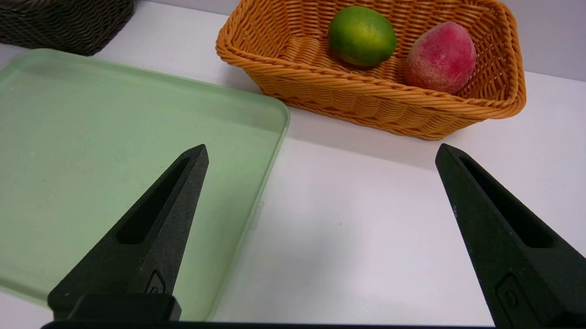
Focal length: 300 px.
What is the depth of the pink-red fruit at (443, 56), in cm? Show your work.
Real size ≈ 6.7 cm
Opposite edges: (410, 50), (475, 62)
Size in the image = √((475 - 410)² + (62 - 50)²) = 66 px
Distance from the camera = focal length × real size / size in the image = 300 × 6.7 / 66 = 30.5 cm
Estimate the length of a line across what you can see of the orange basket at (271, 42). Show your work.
Real size ≈ 26.1 cm
Opposite edges: (244, 69), (522, 69)
Size in the image = 522 - 244 = 278 px
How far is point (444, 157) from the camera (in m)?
0.114
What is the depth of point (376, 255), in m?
0.267
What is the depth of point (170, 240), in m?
0.083
